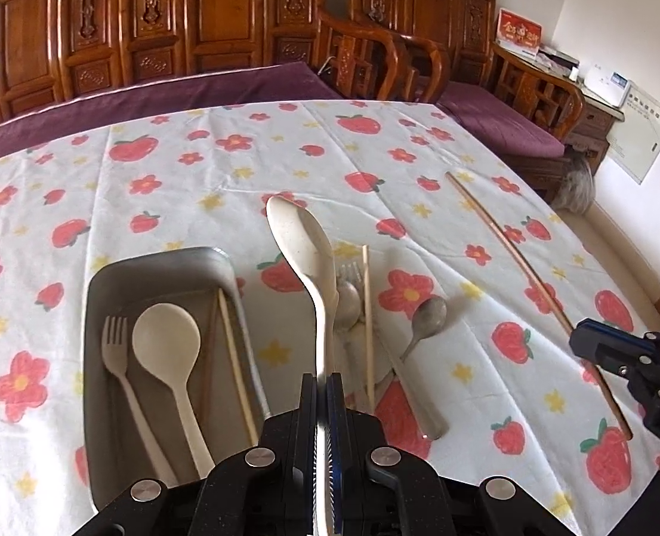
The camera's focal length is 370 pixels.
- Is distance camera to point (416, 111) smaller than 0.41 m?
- no
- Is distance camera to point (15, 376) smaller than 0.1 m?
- no
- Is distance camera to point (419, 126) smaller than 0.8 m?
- yes
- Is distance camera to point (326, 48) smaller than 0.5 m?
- no
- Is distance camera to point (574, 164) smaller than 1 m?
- no
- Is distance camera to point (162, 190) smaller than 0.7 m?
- yes
